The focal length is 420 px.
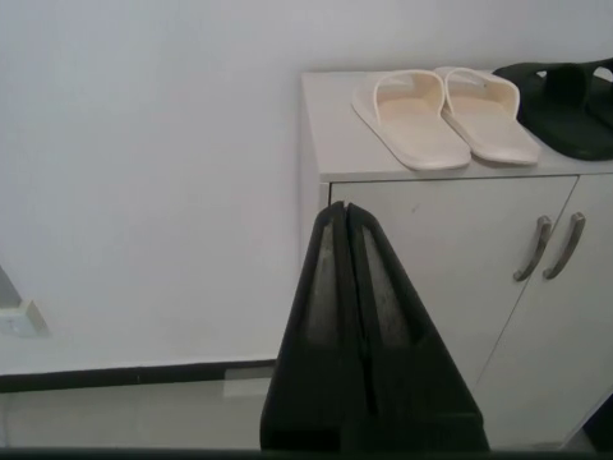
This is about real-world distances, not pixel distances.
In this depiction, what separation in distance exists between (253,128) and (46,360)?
25.00 inches

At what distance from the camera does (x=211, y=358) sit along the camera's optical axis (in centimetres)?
84.4

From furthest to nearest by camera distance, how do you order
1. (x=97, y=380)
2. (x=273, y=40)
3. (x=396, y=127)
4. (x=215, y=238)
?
(x=97, y=380) > (x=215, y=238) > (x=273, y=40) > (x=396, y=127)

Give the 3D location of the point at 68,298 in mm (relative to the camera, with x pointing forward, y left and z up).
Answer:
(701, 405, -116)

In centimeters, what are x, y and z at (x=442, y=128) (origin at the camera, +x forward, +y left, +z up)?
(35.7, -11.8, 8.9)

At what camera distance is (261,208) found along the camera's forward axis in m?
0.63

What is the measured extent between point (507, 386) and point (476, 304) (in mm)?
209

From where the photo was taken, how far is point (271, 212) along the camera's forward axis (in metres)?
0.63

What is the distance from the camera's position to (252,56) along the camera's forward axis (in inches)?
19.65

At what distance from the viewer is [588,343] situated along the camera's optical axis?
1.666 ft

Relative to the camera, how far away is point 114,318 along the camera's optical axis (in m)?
0.74

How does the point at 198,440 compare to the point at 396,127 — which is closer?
the point at 396,127

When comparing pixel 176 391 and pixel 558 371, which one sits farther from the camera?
pixel 176 391

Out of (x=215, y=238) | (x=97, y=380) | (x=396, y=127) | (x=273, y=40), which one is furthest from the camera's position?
(x=97, y=380)

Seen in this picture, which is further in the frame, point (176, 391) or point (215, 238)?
point (176, 391)

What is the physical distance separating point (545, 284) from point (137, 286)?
1.986 ft

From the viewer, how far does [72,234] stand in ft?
2.04

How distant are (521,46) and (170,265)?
60.1cm

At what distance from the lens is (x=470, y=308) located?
44.9 cm

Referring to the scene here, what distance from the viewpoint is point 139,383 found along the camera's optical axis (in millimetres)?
854

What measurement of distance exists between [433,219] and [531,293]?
6.94 inches

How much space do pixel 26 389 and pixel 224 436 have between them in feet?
1.38

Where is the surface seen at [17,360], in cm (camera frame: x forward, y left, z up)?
(79.0, 55.8, -25.2)
